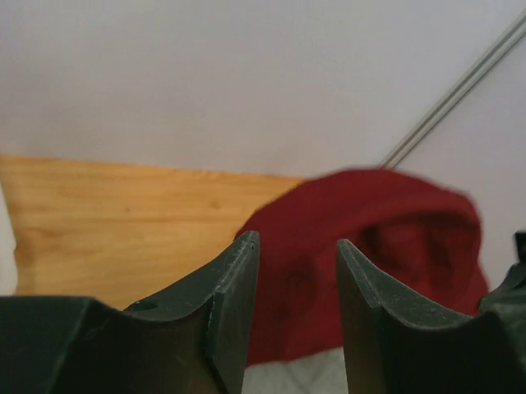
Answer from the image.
gripper lateral delta to the red hat - 6.9 centimeters to the right
camera-to-red hat distance - 22.7 centimeters
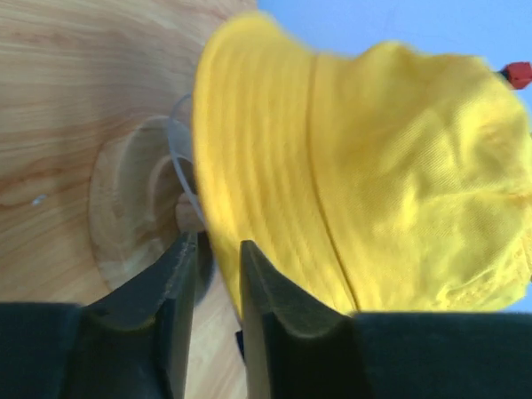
gripper lateral delta to the yellow hat - 6.7 centimeters to the right
camera-to-yellow hat distance - 16.6 centimeters
